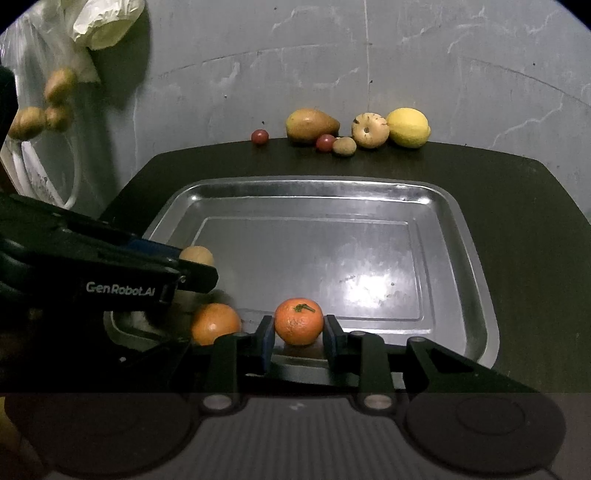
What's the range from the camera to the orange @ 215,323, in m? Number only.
0.161
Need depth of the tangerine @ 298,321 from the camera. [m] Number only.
0.136
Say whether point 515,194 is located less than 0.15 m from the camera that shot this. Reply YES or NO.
NO
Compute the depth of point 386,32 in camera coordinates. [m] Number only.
0.237
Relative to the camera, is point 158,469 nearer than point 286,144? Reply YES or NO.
YES
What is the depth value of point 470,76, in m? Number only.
0.251
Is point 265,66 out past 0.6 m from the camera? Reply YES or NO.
NO
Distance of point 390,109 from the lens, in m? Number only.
0.317
